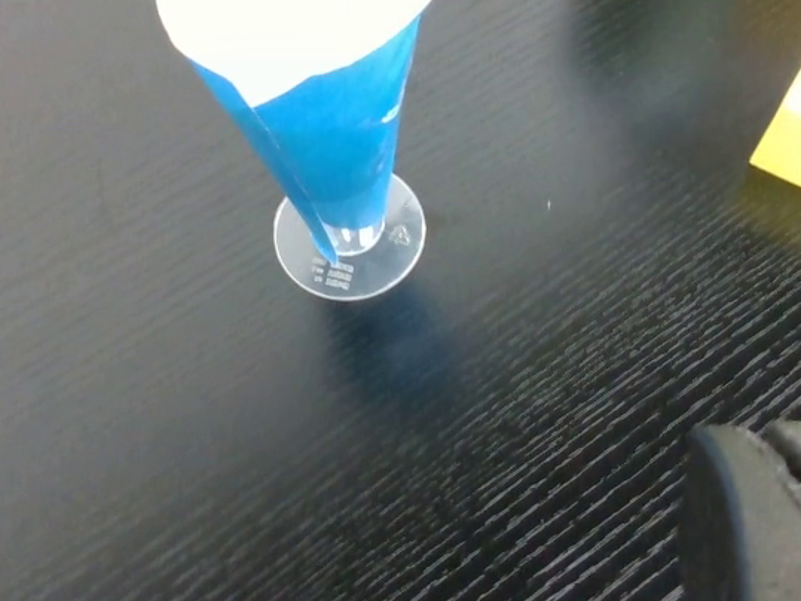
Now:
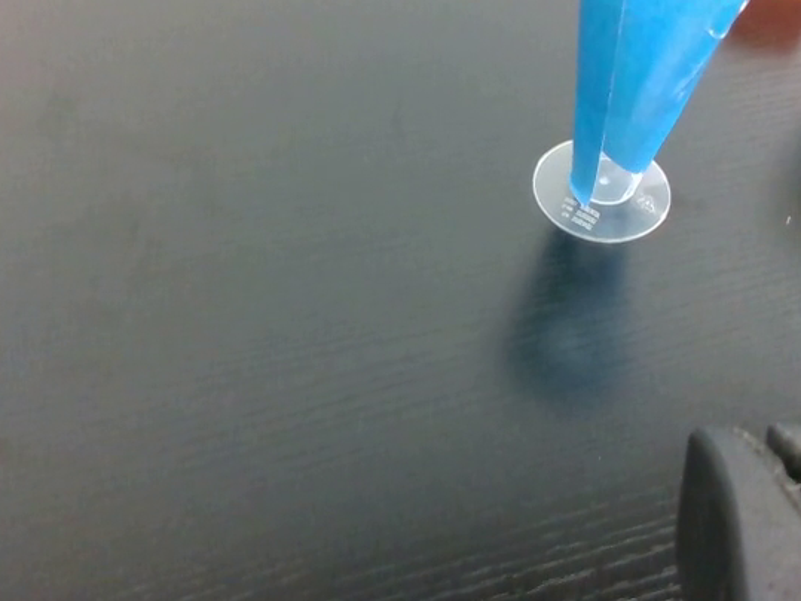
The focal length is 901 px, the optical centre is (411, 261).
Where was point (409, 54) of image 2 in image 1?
[100, 119]
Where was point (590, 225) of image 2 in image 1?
[346, 283]
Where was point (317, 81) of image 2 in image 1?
[2, 190]
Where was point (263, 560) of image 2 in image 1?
out of view
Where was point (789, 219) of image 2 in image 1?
[549, 204]
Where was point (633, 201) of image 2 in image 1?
[384, 240]
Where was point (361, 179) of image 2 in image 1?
[85, 306]
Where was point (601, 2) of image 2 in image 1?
[245, 125]
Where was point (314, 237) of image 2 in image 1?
[49, 401]
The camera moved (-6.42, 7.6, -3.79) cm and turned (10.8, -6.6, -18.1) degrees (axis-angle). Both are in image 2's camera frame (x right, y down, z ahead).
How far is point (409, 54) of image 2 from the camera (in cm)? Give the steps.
In image 1: (100, 119)
Lens distortion: small
Corrected for the turn = (100, 119) rotated by (-10.8, 6.6, 18.1) degrees = (246, 220)
Disparity in y = 220 − 54 = 166 px
Pixels from centre = 220 − 261 = -41 px
Depth = (focal length × move down − pixels from centre × move ahead) / disparity = (901 × 7.6 − (-41) × (-3.79)) / 166 = (6847.6 − 155.39) / 166 = 6692.21 / 166 = 40.3 cm
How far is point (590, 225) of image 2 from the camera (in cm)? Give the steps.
In image 1: (346, 283)
Lens distortion: small
Corrected for the turn = (346, 283) rotated by (-10.8, 6.6, 18.1) degrees = (417, 447)
Disparity in y = 447 − 225 = 222 px
Pixels from centre = 447 − 261 = 186 px
Depth = (focal length × move down − pixels from centre × move ahead) / disparity = (901 × 7.6 − 186 × (-3.79)) / 222 = (6847.6 − (-704.94)) / 222 = 7552.54 / 222 = 34.0 cm
